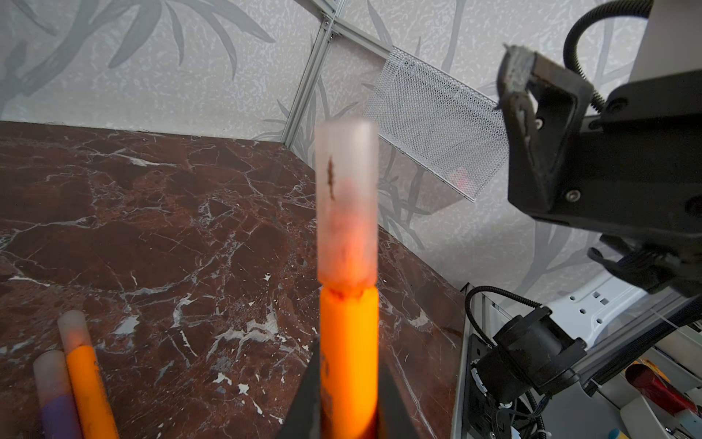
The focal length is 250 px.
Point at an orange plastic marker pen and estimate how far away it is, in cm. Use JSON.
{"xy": [347, 139], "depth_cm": 5.2}
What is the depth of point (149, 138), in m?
0.48
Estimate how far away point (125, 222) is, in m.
0.32
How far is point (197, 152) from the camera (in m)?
0.53
